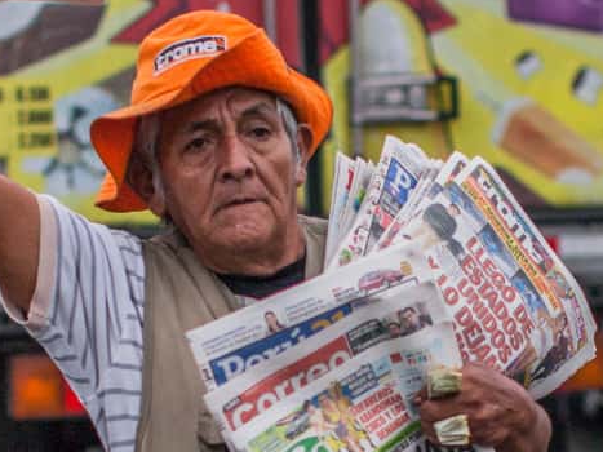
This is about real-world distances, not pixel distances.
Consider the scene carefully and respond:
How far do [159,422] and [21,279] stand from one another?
255 millimetres

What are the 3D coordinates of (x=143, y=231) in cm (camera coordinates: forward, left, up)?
(621, 47, -2)

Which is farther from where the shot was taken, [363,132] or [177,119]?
[363,132]

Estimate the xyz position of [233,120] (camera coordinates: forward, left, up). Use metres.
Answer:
(2.77, 0.09, 0.14)

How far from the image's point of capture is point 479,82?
6352mm

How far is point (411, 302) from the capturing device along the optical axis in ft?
8.44

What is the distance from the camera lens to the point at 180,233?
2862 mm

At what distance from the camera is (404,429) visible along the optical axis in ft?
8.60

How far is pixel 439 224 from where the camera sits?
2653 mm

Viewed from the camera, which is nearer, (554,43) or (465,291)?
(465,291)

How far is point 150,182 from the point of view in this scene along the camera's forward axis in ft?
9.56

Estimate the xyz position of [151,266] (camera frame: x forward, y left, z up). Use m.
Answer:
(2.76, 0.20, -0.05)

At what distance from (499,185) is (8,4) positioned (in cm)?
341

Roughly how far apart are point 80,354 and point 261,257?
0.28m

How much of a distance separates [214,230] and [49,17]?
335 centimetres

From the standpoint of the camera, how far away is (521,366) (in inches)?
105

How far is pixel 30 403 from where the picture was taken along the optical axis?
6.12m

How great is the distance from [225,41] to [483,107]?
3749 mm

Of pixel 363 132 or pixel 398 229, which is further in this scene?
pixel 363 132

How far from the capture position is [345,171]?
274cm

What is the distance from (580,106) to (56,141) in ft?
5.45
